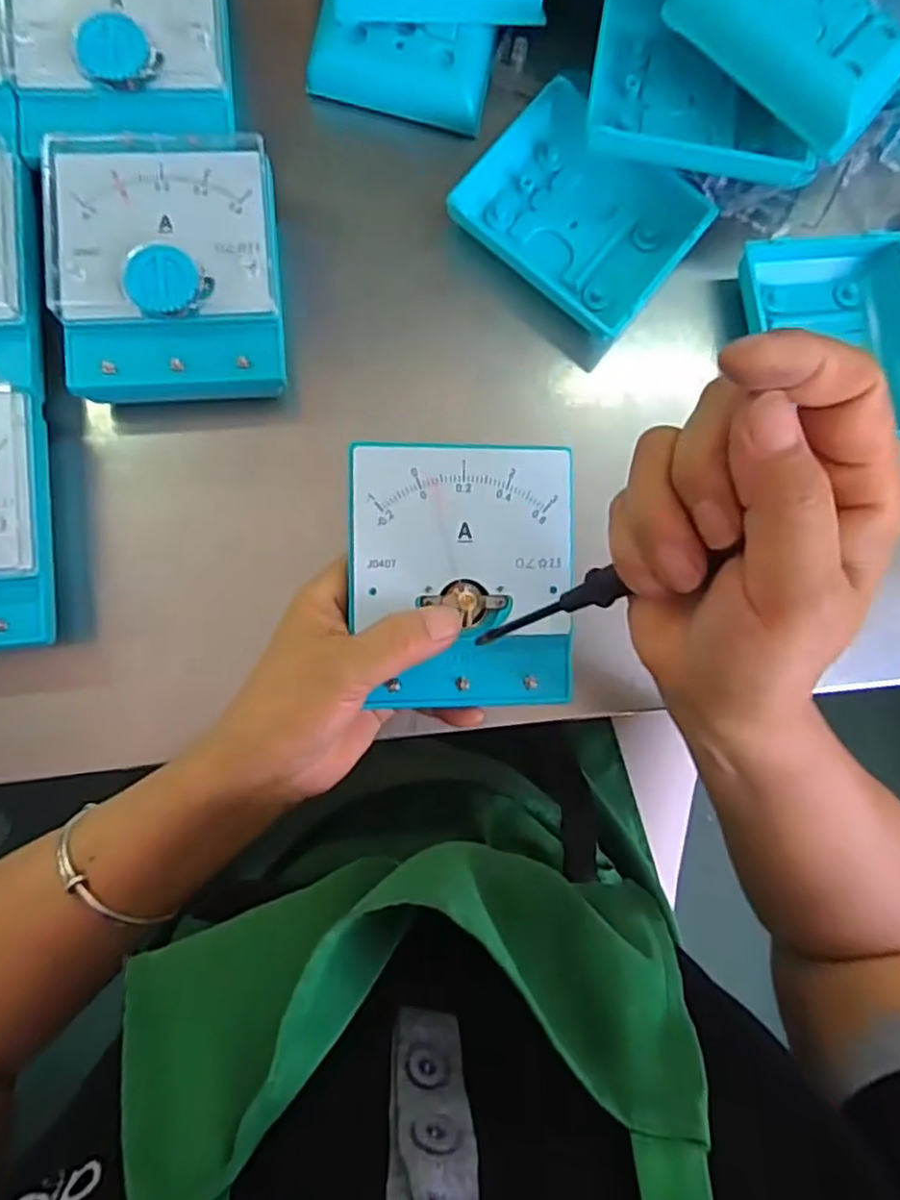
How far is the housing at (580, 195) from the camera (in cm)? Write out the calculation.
Edges: (498, 138), (664, 282)
Real span ≈ 11.7 cm
Span in pixels = √((664 - 498)² + (282 - 138)²) = 220 px
Focal length ≈ 680 px
Distance from the camera = focal length × real span / span in pixels = 680 × 11.7 / 220 = 36.2 cm
